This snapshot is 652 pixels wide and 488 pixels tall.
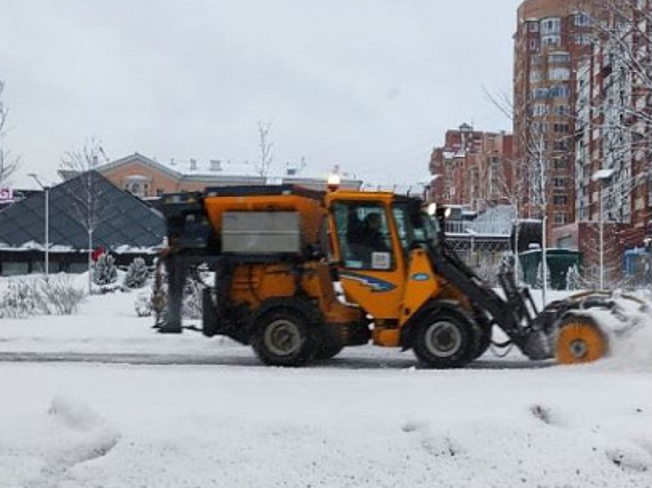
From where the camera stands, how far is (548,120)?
1594 inches

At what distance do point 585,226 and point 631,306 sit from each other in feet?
150

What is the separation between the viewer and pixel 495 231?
61908 millimetres

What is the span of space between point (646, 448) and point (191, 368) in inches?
289

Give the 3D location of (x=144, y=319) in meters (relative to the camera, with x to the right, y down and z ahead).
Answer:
(-4.06, 1.73, 22.30)

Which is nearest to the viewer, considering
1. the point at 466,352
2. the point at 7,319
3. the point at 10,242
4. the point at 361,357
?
the point at 466,352

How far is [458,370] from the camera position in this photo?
1217 cm

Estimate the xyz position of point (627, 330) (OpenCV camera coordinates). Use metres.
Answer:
(3.94, 1.13, 12.09)

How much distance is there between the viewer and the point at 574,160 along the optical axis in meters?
38.7

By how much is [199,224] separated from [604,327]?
5.97m

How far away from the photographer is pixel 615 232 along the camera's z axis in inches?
1708

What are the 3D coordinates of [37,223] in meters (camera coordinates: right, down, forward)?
(-17.16, -1.19, 60.14)

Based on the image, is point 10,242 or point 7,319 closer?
point 7,319

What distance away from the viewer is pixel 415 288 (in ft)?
42.9

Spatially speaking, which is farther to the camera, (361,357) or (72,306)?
(72,306)

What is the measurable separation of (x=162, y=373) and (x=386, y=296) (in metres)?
3.70

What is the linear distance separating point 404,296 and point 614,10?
35.0 feet

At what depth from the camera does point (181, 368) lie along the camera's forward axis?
1198 cm

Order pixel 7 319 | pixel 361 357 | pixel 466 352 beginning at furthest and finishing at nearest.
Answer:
pixel 7 319
pixel 361 357
pixel 466 352

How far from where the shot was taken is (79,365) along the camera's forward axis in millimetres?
13000

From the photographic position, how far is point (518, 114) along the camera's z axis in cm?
3403

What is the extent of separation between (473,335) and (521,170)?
26.2 meters

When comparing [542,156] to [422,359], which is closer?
[422,359]
